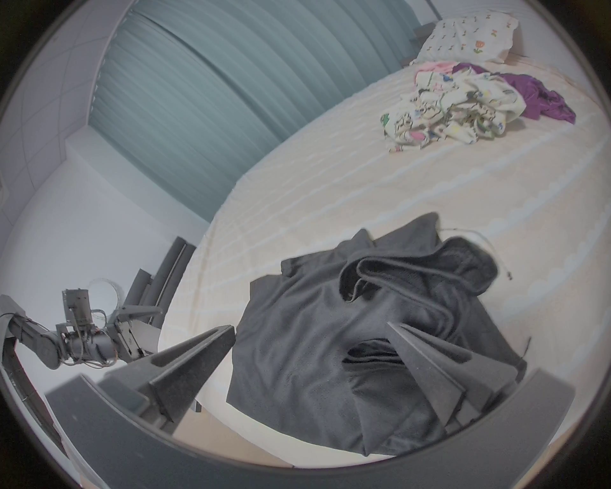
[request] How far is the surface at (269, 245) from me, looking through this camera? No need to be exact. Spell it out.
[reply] Three hundred sixty-two millimetres.
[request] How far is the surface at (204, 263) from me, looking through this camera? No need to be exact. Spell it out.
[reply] Six hundred eighteen millimetres.
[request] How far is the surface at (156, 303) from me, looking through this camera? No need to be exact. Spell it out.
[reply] One thousand four hundred eighty-five millimetres.
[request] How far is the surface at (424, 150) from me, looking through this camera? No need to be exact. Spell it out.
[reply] Two hundred nineteen millimetres.
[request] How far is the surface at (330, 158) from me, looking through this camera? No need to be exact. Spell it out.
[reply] Four hundred twenty-four millimetres.
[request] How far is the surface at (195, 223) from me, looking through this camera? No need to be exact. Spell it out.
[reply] Two thousand one hundred seventy-two millimetres.
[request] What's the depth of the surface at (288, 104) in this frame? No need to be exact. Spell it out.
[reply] One thousand one hundred thirty-five millimetres.
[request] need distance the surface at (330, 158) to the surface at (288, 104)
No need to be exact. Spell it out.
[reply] One thousand two hundred six millimetres.
